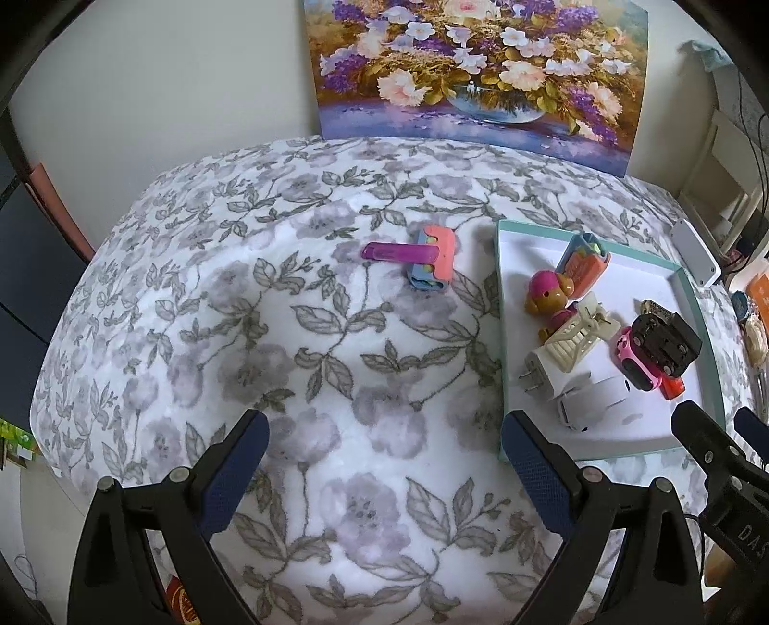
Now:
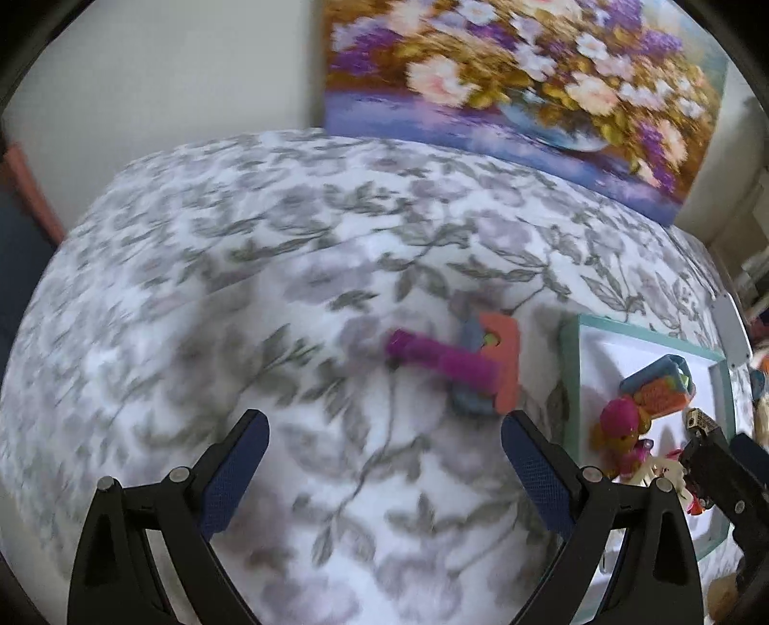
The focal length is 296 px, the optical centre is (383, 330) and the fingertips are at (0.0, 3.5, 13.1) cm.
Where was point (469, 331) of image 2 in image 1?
[417, 239]
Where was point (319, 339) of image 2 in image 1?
[320, 255]
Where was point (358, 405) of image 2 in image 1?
[343, 288]
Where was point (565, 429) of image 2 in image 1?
[499, 297]
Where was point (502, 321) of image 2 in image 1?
[439, 230]
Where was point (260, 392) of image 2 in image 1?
[278, 290]
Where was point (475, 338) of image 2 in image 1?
[420, 241]
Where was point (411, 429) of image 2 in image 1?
[379, 299]
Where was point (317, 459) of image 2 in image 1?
[315, 323]
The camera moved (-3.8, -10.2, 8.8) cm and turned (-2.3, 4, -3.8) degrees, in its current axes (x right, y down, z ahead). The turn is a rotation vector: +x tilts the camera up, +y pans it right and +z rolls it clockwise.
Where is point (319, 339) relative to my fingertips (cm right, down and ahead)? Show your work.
Match in image 1: (320, 255)
Lens distortion: small
With the camera's turn undone = (320, 255) rotated by (2.3, -4, 3.8) degrees = (303, 236)
Parallax in y = 236 - 339 = -103 px
Pixels from centre = 236 - 330 = -94 px
Depth = (focal length * move down - pixels from centre * move ahead) / parallax = (296 * (-10.2) - (-94) * 8.8) / (-103) = (-3019.2 - (-827.2)) / (-103) = -2192 / (-103) = 21.3 cm
Right of the camera = (x - centre x) * depth / focal length = (319 - 383) * 21.3 / 296 = -4.6 cm
Down from the camera = (y - centre y) * depth / focal length = (339 - 330) * 21.3 / 296 = 0.6 cm
Offset = (right, down, depth) - fingertips = (-4.6, 0.6, 21.3) - (0.0, 3.5, 13.1) = (-4.6, -2.9, 8.2) cm
Between the fingers? no
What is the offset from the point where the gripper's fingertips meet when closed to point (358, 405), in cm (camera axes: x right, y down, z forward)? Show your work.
Match in image 1: (343, 288)
Lens distortion: small
With the camera's turn undone = (343, 288) rotated by (2.3, -4, 3.8) degrees = (325, 272)
Parallax in y = 272 - 405 = -133 px
Pixels from centre = 272 - 330 = -58 px
Depth = (focal length * move down - pixels from centre * move ahead) / parallax = (296 * (-10.2) - (-58) * 8.8) / (-133) = (-3019.2 - (-510.4)) / (-133) = -2508.8 / (-133) = 18.9 cm
Right of the camera = (x - centre x) * depth / focal length = (358 - 383) * 18.9 / 296 = -1.6 cm
Down from the camera = (y - centre y) * depth / focal length = (405 - 330) * 18.9 / 296 = 4.8 cm
Offset = (right, down, depth) - fingertips = (-1.6, 4.8, 18.9) - (0.0, 3.5, 13.1) = (-1.6, 1.3, 5.8) cm
Between the fingers? no
